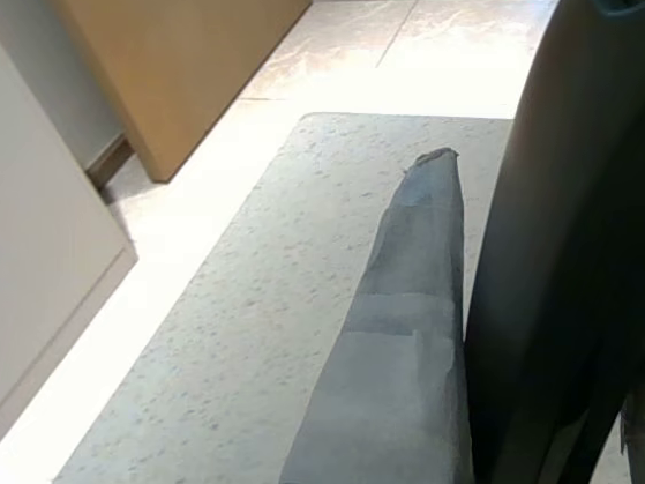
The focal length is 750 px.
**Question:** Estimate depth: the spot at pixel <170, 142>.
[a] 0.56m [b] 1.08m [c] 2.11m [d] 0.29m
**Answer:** c

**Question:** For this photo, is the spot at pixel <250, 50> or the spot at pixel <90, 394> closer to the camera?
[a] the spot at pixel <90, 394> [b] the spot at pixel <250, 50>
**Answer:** a

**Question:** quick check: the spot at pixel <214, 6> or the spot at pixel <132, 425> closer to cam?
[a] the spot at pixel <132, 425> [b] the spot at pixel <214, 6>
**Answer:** a

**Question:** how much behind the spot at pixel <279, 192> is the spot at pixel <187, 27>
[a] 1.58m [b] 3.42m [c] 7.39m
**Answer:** a

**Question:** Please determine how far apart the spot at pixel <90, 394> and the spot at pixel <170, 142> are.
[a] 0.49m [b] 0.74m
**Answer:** b

